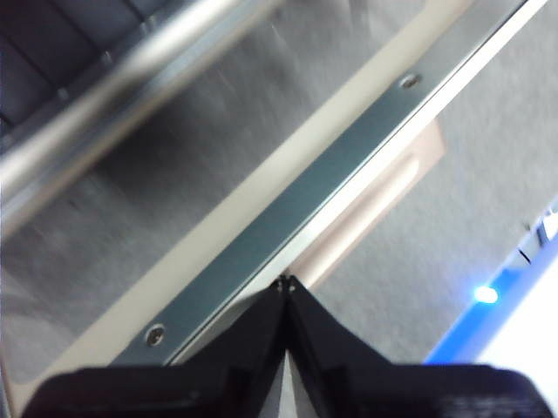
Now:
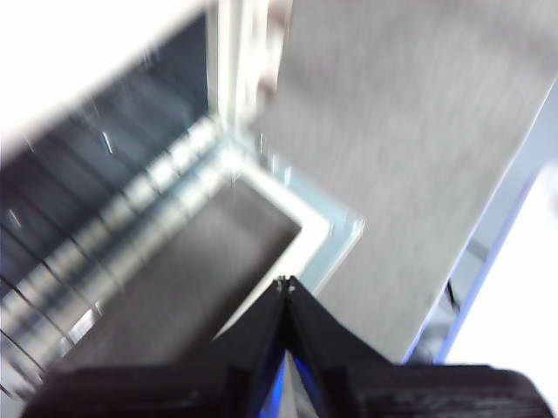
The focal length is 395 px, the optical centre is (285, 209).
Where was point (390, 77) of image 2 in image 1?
out of view
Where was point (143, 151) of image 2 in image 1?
out of view
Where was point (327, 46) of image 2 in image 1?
out of view
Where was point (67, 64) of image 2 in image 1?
out of view
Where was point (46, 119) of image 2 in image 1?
out of view
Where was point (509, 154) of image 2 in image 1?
out of view
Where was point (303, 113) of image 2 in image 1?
out of view
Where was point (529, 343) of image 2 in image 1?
out of view
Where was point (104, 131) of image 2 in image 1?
out of view
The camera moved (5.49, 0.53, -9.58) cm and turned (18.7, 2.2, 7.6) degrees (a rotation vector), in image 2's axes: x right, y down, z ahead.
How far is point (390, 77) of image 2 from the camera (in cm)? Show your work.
Match in image 1: out of view, so can't triangulate
Depth by eye ~ 49.9 cm
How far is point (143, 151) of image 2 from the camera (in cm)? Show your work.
Match in image 1: out of view, so can't triangulate
Depth by eye ~ 39.0 cm
